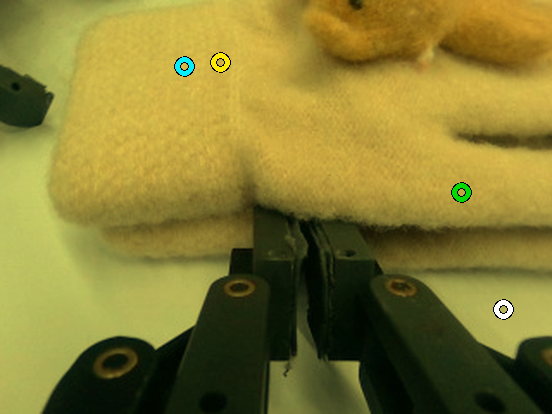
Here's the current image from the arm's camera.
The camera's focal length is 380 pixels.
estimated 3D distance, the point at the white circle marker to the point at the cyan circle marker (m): 0.101
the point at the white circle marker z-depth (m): 0.092
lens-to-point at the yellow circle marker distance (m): 0.100
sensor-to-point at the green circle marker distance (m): 0.083
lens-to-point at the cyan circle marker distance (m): 0.100
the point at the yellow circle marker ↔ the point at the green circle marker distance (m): 0.068
